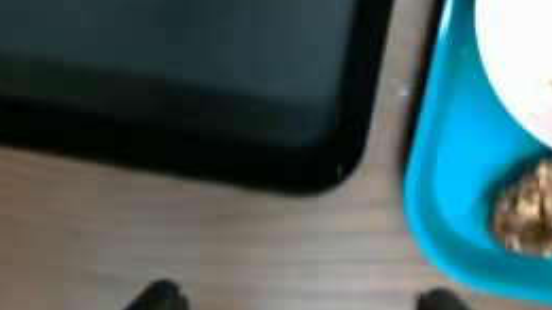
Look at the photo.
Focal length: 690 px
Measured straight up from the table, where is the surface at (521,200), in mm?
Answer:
~23 millimeters
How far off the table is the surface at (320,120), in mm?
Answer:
~0 millimeters
